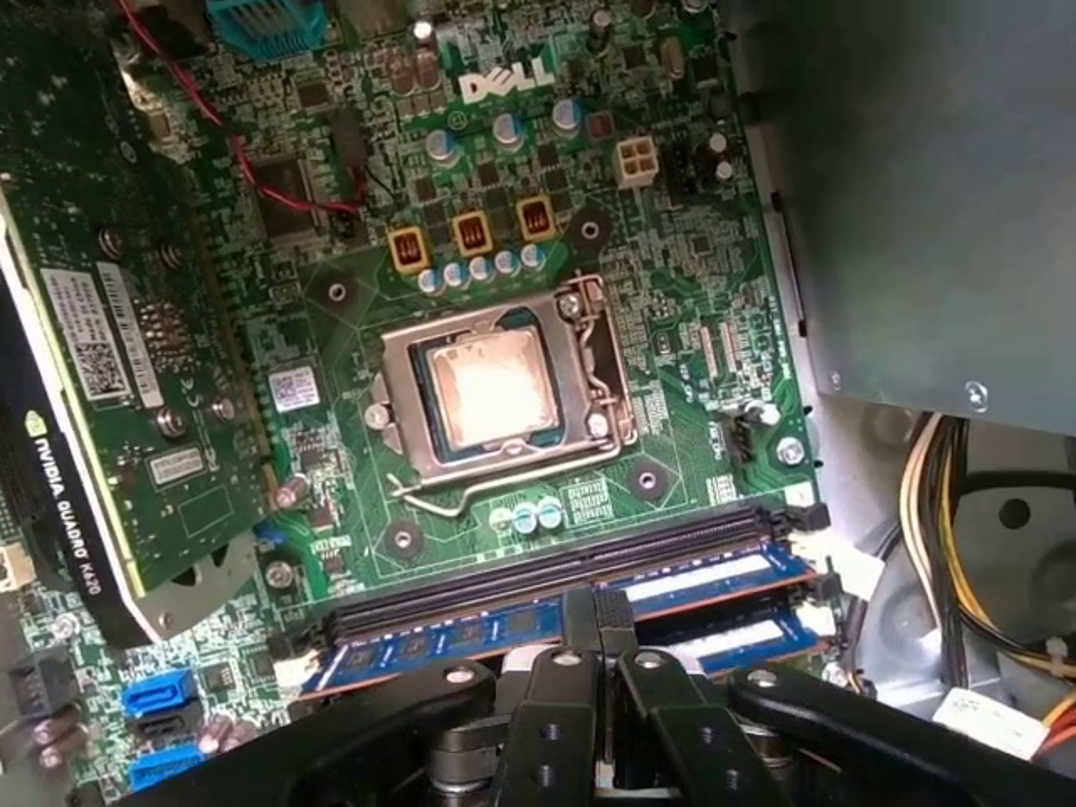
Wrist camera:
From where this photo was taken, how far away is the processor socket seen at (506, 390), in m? Estimated at 0.19 m.
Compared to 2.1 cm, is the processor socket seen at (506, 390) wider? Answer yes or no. Yes.
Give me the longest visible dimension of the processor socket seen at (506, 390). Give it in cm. About 7 cm.
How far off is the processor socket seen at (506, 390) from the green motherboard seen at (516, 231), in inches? Somewhere around 2 in.
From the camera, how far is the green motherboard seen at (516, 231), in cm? Somewhere near 19 cm.
